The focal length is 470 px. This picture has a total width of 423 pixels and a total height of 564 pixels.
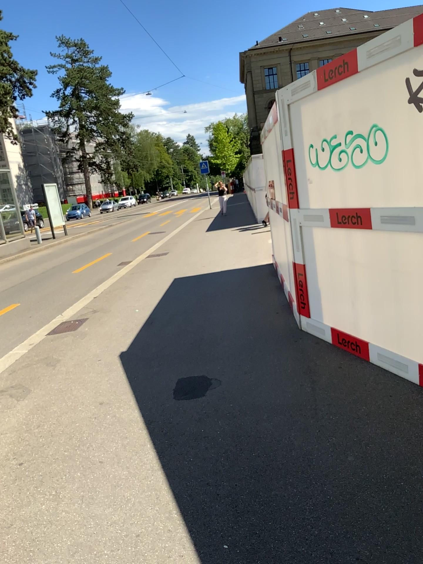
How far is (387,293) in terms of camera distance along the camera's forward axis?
125 inches

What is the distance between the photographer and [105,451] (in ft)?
9.19

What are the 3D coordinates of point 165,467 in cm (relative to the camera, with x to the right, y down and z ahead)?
(-25, 100, 254)

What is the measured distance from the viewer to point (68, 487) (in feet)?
8.18

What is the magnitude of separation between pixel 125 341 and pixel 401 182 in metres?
3.22

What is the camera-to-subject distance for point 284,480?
228cm

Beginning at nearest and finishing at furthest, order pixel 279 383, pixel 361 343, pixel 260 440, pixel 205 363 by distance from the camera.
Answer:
1. pixel 260 440
2. pixel 279 383
3. pixel 361 343
4. pixel 205 363

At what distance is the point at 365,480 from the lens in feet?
7.19

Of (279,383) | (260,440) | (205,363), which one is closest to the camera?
(260,440)

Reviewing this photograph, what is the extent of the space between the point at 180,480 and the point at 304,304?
240 centimetres

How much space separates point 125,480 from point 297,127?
290cm

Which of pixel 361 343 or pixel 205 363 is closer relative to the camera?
pixel 361 343

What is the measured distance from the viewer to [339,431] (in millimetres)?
2617

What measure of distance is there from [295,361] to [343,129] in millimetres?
1753

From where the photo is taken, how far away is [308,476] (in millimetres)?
2283

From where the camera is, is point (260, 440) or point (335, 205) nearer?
point (260, 440)

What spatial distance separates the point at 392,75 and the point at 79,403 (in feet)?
9.97

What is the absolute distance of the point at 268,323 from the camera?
4766 millimetres

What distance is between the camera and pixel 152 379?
377 centimetres

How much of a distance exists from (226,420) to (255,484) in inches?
26.8

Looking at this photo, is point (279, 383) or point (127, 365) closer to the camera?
point (279, 383)

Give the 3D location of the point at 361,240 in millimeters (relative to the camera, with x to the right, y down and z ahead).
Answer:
(1054, -284, 3346)

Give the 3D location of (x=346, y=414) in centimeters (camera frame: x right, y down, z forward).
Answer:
(79, 79, 279)
